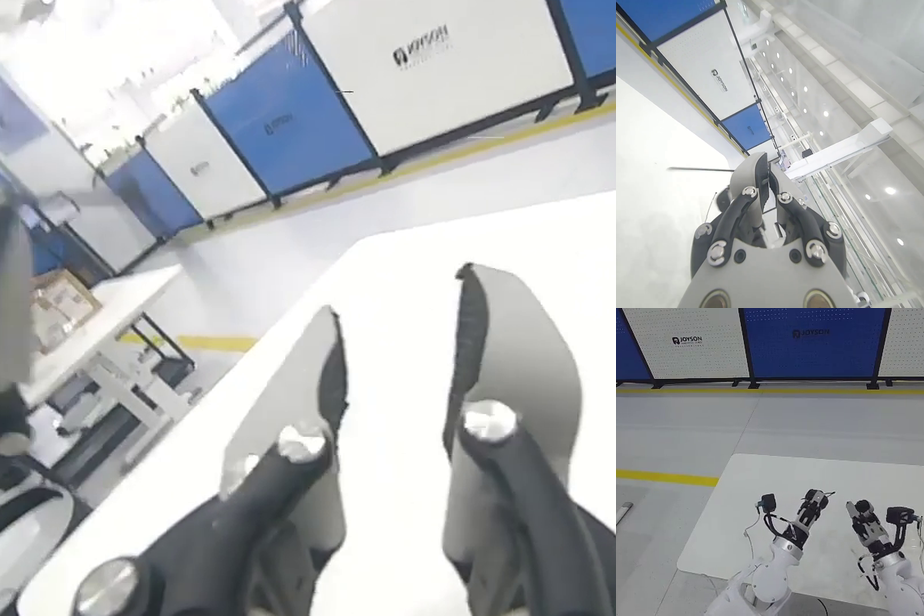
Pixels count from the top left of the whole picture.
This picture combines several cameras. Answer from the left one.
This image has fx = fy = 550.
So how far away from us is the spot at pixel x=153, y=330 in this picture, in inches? Somewhere near 98.8 in.
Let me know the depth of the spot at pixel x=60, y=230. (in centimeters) It's 483.7 cm away.
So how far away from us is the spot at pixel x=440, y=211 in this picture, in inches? I'd say 90.1 in.
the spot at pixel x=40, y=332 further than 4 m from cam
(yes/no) No.
